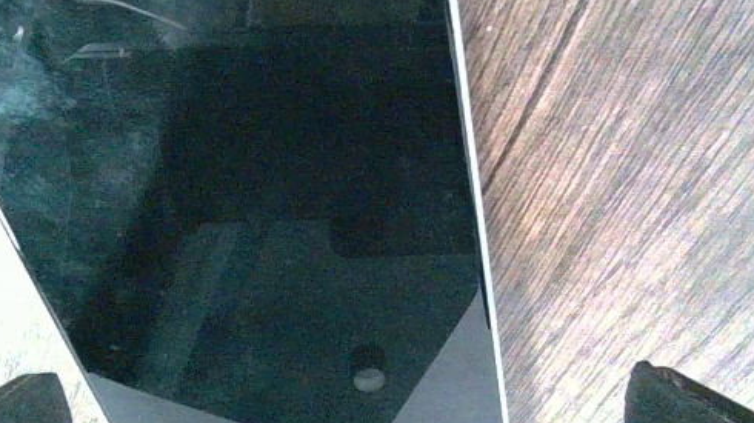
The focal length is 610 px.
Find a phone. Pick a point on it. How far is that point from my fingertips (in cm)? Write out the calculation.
Where the fingertips would meet: pixel (345, 406), depth ≈ 9.5 cm
Phone: pixel (200, 89), depth ≈ 8.2 cm
Ahead = object depth − fingertip depth = 8.2 − 9.5 = -1.3 cm
Right of the fingertips ≈ -2.0 cm
Down from the fingertips ≈ -4.8 cm
Distance = √(ahead² + right² + down²) = √((-1.3)² + (-2.0)² + (-4.8)²) = 5.4 cm
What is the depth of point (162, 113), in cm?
8.3
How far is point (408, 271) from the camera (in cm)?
9.5
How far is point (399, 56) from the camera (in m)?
0.08
